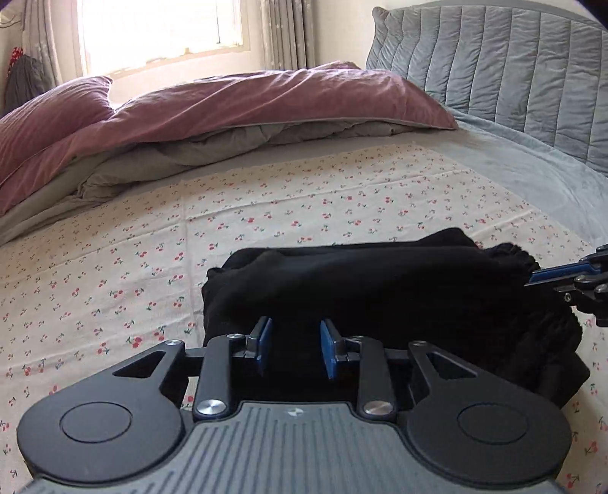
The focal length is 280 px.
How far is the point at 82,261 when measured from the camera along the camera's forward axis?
1.068 feet

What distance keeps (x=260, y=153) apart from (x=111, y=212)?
1.168ft

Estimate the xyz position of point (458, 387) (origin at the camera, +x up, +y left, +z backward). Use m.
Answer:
(-0.034, -0.043, -0.059)

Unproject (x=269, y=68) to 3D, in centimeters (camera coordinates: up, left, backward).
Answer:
(154.2, 20.3, -190.0)

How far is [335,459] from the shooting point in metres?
0.045

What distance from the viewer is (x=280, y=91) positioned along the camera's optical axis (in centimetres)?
59.4

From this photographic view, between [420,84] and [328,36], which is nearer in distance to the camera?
[420,84]

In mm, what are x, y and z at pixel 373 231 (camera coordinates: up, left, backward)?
(33, -97, -339)

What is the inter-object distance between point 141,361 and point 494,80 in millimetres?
1262

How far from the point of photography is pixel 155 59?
1676 mm

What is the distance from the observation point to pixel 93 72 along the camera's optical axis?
1.491 meters

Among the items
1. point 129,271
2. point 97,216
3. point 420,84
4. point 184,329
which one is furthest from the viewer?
point 420,84

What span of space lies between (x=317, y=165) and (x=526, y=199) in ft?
1.454

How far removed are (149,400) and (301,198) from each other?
1.264ft

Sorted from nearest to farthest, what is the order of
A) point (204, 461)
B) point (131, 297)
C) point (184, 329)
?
point (204, 461)
point (184, 329)
point (131, 297)

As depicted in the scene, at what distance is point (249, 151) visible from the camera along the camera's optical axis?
637 millimetres

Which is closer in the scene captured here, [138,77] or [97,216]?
[97,216]

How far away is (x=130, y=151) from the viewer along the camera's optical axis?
19.98 inches

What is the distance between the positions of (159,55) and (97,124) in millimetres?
1943

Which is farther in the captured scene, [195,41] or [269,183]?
[195,41]

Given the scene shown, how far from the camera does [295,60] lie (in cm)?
194.6

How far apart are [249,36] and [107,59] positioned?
4.032 ft

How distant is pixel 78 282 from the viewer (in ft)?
0.956
